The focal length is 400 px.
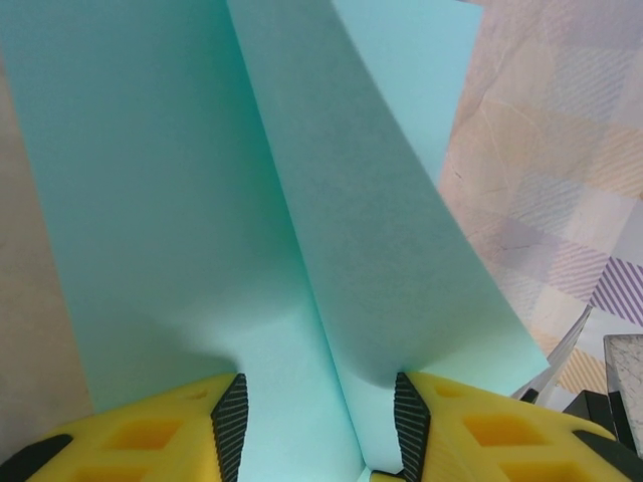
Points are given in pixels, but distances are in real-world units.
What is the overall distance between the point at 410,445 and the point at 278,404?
0.041 m

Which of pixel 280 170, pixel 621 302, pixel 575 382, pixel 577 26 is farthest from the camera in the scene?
pixel 575 382

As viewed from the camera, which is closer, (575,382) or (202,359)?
(202,359)

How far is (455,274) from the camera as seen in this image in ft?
0.265

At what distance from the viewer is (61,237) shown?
54mm

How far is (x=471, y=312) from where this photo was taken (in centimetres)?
8.6

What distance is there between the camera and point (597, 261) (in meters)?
0.442

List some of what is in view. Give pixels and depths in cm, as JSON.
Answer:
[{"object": "paper", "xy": [181, 202], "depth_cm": 6.5}]

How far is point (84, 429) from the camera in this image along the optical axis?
6.4 centimetres

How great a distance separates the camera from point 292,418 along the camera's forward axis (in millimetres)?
117

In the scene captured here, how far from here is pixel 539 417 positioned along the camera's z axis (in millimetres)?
66

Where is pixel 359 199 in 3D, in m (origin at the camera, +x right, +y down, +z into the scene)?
(0.008, -0.008, 0.072)

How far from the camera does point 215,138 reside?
6.4cm

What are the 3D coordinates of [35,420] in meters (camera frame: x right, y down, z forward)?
(-0.045, 0.028, 0.062)

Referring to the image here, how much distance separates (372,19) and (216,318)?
0.219 ft

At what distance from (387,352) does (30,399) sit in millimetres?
69

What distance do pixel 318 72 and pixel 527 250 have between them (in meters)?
0.200

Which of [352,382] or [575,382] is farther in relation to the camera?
[575,382]
